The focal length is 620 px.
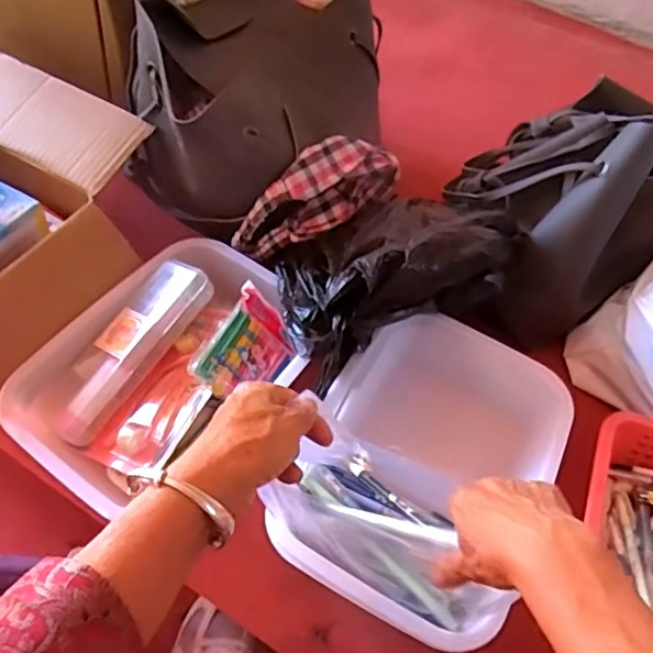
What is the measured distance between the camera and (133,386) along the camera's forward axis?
0.622 meters

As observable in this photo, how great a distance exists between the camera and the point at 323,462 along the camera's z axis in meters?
0.545

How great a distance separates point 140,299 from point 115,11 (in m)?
0.361

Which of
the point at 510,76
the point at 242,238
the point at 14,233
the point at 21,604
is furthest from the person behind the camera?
the point at 510,76

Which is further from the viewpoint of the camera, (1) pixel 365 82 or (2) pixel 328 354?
(1) pixel 365 82

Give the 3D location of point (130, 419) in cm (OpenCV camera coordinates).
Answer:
(-19.1, 9.1, 60.2)

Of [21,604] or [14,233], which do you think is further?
[14,233]

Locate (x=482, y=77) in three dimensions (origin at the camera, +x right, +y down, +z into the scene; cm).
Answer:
(26.9, -43.0, 106.7)

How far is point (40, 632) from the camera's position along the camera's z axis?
240 mm

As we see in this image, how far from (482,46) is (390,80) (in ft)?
0.881

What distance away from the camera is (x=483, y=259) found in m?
0.594

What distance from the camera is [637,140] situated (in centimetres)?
59.2

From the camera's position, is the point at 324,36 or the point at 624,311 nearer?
the point at 624,311

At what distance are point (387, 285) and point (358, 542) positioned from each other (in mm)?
224

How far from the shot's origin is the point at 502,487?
0.401m

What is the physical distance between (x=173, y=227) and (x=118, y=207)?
0.073 meters

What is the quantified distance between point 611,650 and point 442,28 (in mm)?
1179

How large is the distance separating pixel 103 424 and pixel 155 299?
0.143 meters

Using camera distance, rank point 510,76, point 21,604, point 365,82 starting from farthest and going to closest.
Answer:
1. point 510,76
2. point 365,82
3. point 21,604

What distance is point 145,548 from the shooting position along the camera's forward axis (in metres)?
0.281

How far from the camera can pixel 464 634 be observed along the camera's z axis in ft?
1.573

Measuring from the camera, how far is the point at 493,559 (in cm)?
35.4

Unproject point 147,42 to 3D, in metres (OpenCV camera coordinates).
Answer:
(-0.187, -0.298, 0.648)
